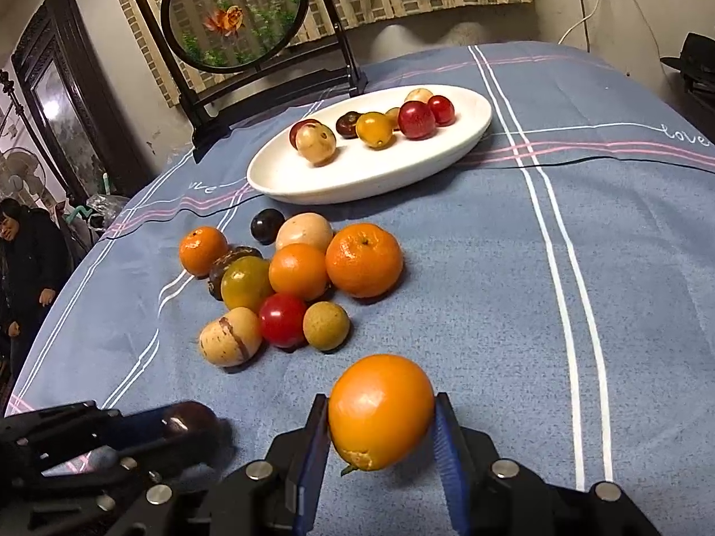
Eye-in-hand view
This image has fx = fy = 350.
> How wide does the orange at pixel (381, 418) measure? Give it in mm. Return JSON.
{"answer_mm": 34}
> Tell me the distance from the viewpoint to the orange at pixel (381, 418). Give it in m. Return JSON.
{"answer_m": 0.100}
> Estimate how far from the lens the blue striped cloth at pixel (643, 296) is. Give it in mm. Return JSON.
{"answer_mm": 149}
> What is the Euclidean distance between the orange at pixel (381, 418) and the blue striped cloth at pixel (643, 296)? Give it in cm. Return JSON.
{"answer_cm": 15.4}
